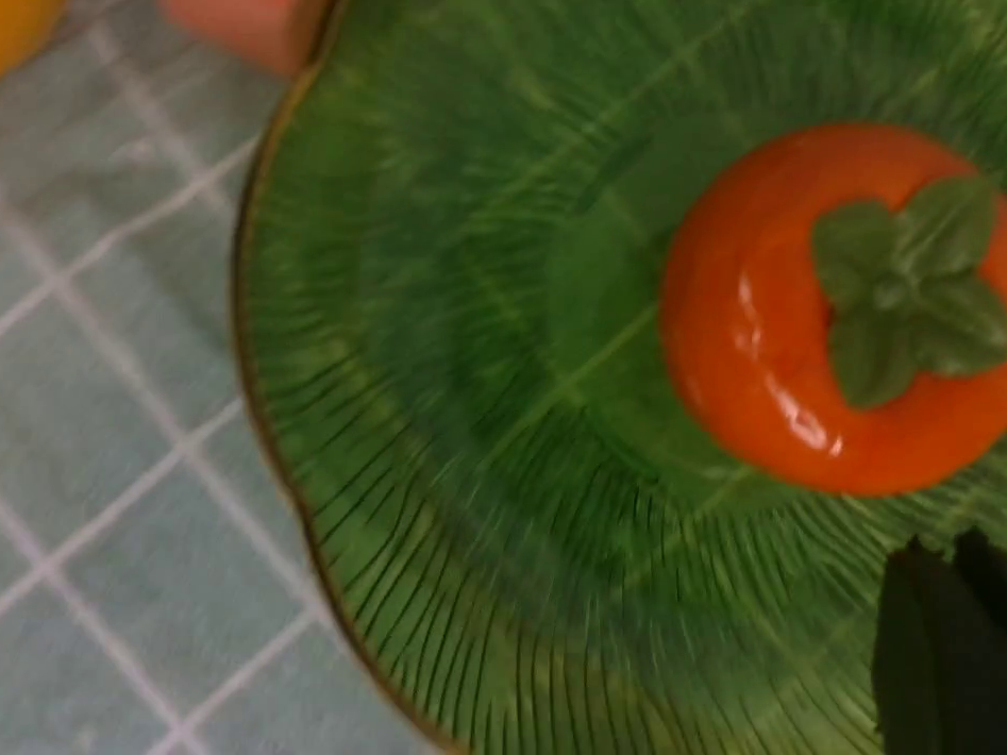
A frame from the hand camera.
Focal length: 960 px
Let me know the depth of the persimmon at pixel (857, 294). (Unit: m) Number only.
0.207
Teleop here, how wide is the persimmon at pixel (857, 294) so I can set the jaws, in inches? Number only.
3.4
